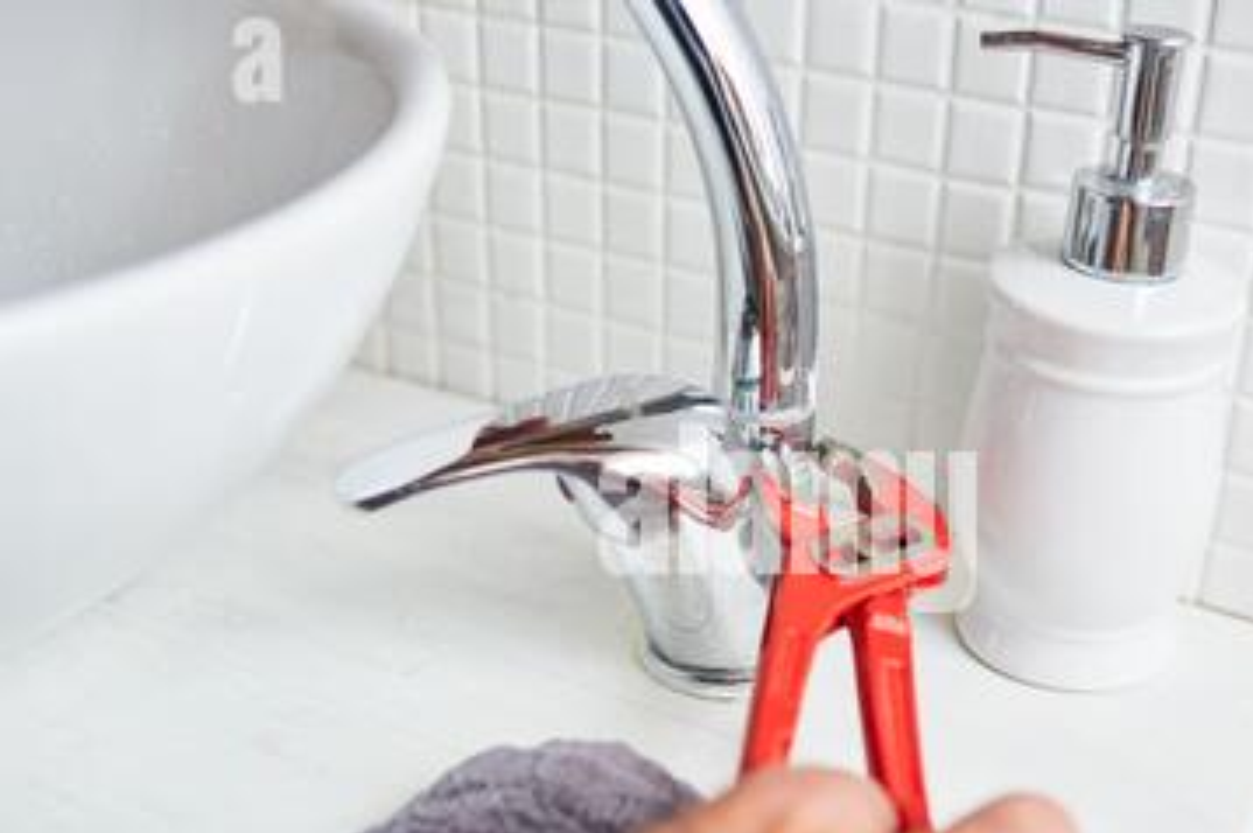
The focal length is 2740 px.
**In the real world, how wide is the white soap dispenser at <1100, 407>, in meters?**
Close to 0.061m.

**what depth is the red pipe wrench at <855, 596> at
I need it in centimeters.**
I'd estimate 65.0cm.

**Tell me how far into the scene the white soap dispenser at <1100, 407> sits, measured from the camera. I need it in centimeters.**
The camera is 66.7cm from the white soap dispenser at <1100, 407>.

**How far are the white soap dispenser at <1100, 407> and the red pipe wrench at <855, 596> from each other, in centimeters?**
They're about 7.7cm apart.

